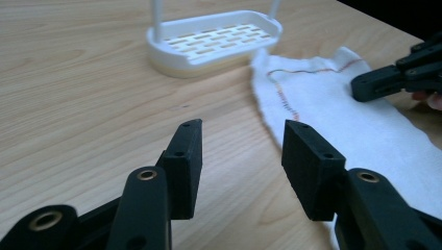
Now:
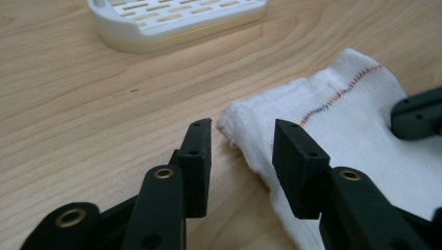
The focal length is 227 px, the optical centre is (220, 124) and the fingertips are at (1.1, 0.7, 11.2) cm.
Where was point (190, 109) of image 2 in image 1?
[230, 121]
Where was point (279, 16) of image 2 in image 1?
[287, 50]
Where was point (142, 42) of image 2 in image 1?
[187, 69]
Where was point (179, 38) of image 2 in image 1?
[214, 66]
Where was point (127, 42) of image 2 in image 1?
[176, 69]
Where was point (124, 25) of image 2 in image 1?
[176, 57]
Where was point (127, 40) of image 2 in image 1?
[176, 67]
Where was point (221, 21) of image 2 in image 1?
[244, 54]
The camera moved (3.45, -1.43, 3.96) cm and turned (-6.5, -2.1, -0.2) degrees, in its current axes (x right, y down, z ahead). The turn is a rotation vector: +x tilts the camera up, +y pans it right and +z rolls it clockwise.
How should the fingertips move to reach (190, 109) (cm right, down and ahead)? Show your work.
Match in image 1: (230, 121)
Lens distortion: small
Corrected for the turn = (230, 121) rotated by (6.5, 2.1, 0.2) degrees = (239, 95)
Parallax in x = 239 − 190 = 49 px
Pixels from centre = 239 − 220 = 19 px
Depth = (focal length × move right − pixels from centre × move ahead) ÷ parallax = (227 × 3.45 − 19 × 3.96) ÷ 49 = (783.15 − 75.24) ÷ 49 = 707.91 ÷ 49 = 14.4 cm
Right of the camera = (x − centre x) × depth ÷ focal length = (190 − 220) × 14.4 ÷ 227 = -1.9 cm
Down from the camera = (y − centre y) × depth ÷ focal length = (109 − 124) × 14.4 ÷ 227 = -1.0 cm
Offset = (right, down, depth) − fingertips = (-1.9, -1.0, 14.4) − (1.1, 0.7, 11.2) = (-3.0, -1.7, 3.2) cm
Would the fingertips close on that exact spot? no
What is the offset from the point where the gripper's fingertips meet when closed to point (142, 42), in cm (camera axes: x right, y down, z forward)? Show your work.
Match in image 1: (187, 69)
Lens distortion: small
Corrected for the turn = (187, 69) rotated by (6.5, 2.1, 0.2) degrees = (195, 41)
Parallax in x = 195 − 142 = 53 px
Pixels from centre = 195 − 220 = -25 px
Depth = (focal length × move right − pixels from centre × move ahead) ÷ parallax = (227 × 3.45 − (-25) × 3.96) ÷ 53 = (783.15 − (-99)) ÷ 53 = 882.15 ÷ 53 = 16.6 cm
Right of the camera = (x − centre x) × depth ÷ focal length = (142 − 220) × 16.6 ÷ 227 = -5.7 cm
Down from the camera = (y − centre y) × depth ÷ focal length = (42 − 124) × 16.6 ÷ 227 = -6.0 cm
Offset = (right, down, depth) − fingertips = (-5.7, -6.0, 16.6) − (1.1, 0.7, 11.2) = (-6.8, -6.7, 5.4) cm
Would the fingertips close on that exact spot? no
